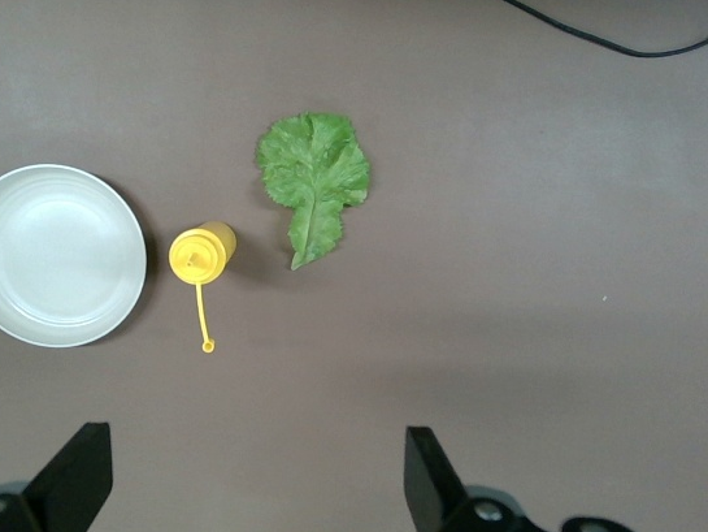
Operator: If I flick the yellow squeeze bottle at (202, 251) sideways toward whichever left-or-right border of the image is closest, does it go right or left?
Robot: left
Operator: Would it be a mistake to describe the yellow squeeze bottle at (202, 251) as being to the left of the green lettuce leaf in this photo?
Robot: no
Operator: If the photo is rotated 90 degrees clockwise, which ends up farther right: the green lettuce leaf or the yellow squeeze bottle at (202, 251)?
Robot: the green lettuce leaf
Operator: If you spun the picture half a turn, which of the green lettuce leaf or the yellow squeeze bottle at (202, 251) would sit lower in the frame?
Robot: the green lettuce leaf
